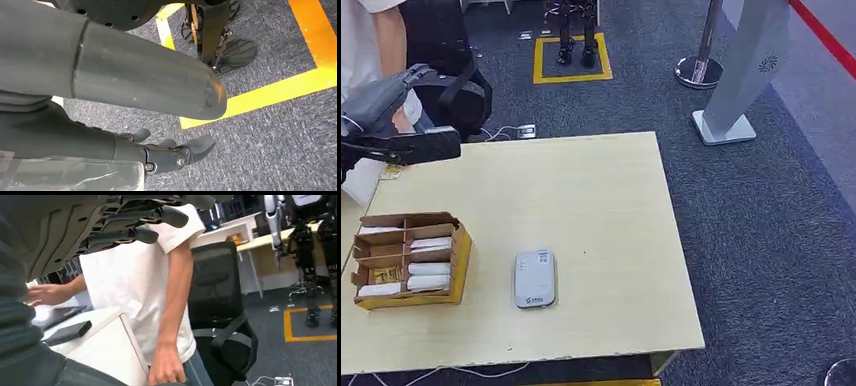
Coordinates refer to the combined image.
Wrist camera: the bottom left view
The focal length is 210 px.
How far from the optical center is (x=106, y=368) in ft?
1.39

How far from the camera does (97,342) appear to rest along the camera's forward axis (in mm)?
421

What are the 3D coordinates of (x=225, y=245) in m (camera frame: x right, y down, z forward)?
(0.266, -0.209, 0.986)

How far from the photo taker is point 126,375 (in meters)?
0.46

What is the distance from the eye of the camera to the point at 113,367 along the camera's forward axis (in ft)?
1.44

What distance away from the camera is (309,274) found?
1690 mm

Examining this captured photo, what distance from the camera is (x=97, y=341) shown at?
0.42m

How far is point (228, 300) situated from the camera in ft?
3.16

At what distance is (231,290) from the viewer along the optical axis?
95.2 cm

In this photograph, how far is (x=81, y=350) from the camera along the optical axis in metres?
0.39
